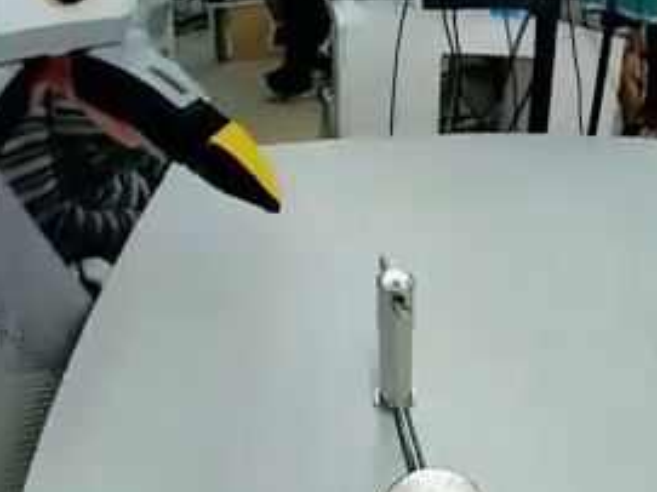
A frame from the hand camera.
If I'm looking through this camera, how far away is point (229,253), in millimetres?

Maybe 335 mm.

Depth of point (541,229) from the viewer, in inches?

About 13.3 in.

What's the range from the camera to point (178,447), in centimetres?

It's about 19.7 cm away.

